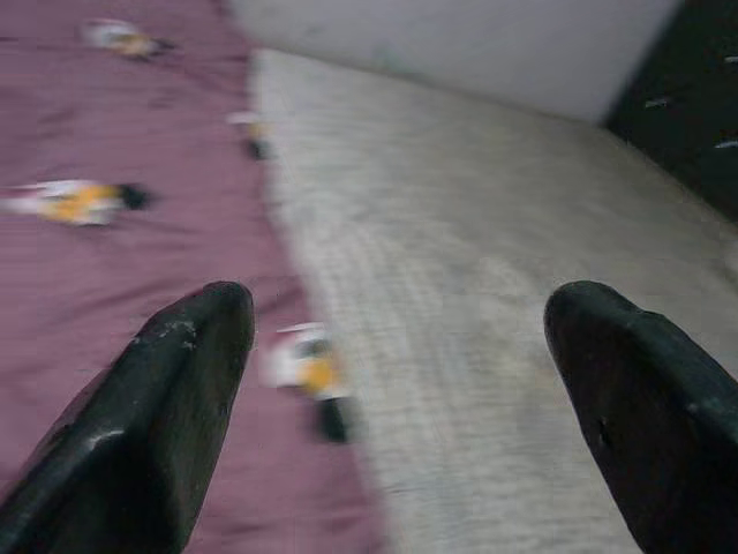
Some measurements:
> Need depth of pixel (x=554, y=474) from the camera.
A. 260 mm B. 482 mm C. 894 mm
B. 482 mm
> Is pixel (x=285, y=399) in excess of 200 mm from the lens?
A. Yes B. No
A. Yes
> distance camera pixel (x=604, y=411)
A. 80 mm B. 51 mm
A. 80 mm
